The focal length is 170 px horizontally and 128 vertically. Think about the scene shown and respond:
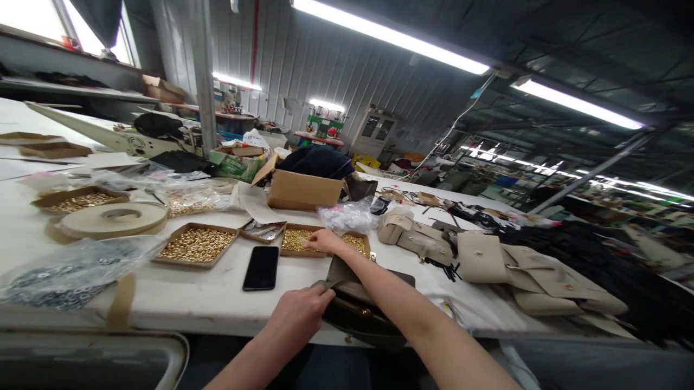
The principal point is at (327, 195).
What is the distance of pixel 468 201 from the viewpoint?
6.233 feet

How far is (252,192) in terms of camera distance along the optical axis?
2.704 ft

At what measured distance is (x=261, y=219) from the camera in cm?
64.5

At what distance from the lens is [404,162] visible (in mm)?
5383

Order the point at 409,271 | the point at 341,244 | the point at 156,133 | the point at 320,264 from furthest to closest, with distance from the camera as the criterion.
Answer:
the point at 156,133 > the point at 409,271 > the point at 320,264 > the point at 341,244

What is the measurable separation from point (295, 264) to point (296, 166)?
52.0 cm

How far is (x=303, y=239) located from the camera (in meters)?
0.652

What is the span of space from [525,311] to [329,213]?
0.829 metres

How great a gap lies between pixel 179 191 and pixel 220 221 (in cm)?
32.2

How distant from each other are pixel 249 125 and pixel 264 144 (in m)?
4.544

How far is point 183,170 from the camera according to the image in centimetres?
84.3

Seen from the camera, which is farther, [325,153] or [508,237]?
[508,237]

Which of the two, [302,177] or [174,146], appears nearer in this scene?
[302,177]

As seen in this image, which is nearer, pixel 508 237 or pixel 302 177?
pixel 302 177

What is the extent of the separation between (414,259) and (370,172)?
55.03 inches

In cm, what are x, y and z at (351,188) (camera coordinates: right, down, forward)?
(12.7, -5.1, 88.7)

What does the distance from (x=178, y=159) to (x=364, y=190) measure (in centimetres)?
100.1

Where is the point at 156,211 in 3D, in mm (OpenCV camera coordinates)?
(-594, 70, 593)

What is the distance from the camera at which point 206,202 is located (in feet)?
2.288

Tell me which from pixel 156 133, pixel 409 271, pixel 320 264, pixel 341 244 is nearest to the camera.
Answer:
pixel 341 244

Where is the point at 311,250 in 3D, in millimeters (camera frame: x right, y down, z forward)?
(-56, 251, 598)

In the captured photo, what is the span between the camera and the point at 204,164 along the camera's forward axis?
88.1 cm

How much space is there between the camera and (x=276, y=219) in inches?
27.64
